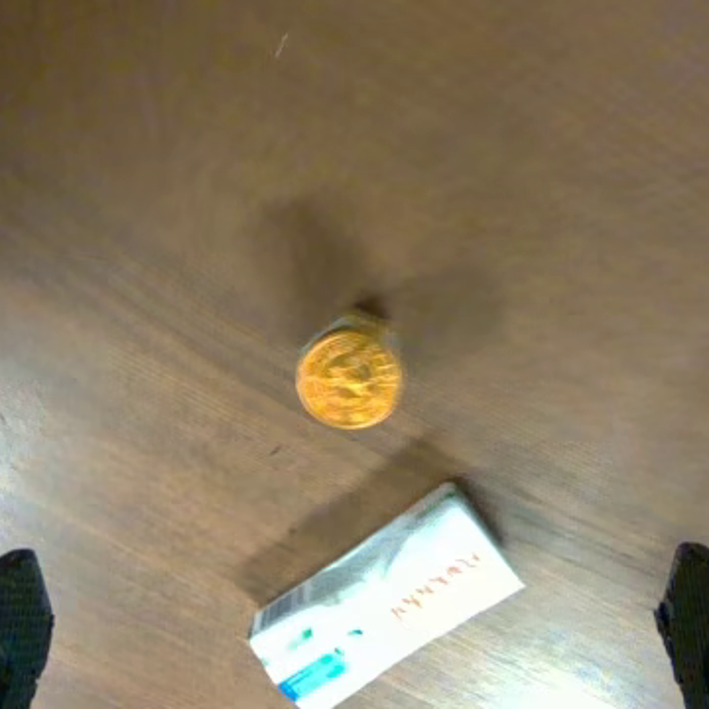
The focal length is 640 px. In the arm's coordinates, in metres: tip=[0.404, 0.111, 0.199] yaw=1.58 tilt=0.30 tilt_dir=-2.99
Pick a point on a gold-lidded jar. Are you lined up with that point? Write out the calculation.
Gold-lidded jar: pixel (349, 373)
Going straight down, the gripper lands at: (378, 379)
Error right in the picture ≈ -0.011 m
Error up in the picture ≈ 0.002 m
Picture right, in the arm's axes = (cos(yaw), sin(yaw)) = (cos(1.58), sin(1.58)) = (-0.009, 1.000)
Picture up, in the arm's axes = (-sin(yaw), cos(yaw)) = (-1.000, -0.009)
Move = error right × picture right + error up × picture up = -0.011 × (-0.009, 1.000) + 0.002 × (-1.000, -0.009) = (-0.002, -0.011) m
Goal = tip + move = (0.404, 0.111) + (-0.002, -0.011) = (0.402, 0.100) m
Length of the move = √((-0.002)² + (-0.011)²) = 0.011 m
Lined up (within 0.02 m)? 0.011 < 0.02, so yes
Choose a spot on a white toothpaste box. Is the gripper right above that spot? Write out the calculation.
White toothpaste box: pixel (424, 574)
Going straight down, the gripper lands at: (378, 379)
Error right in the picture ≈ 0.021 m
Error up in the picture ≈ -0.092 m
Picture right, in the arm's axes = (cos(yaw), sin(yaw)) = (cos(1.58), sin(1.58)) = (-0.009, 1.000)
Picture up, in the arm's axes = (-sin(yaw), cos(yaw)) = (-1.000, -0.009)
Move = error right × picture right + error up × picture up = 0.021 × (-0.009, 1.000) + (-0.092) × (-1.000, -0.009) = (0.092, 0.022) m
Goal = tip + move = (0.404, 0.111) + (0.092, 0.022) = (0.496, 0.133) m
Length of the move = √(0.092² + 0.022²) = 0.095 m
Lined up (within 0.02 m)? 0.095 ≥ 0.02, so no
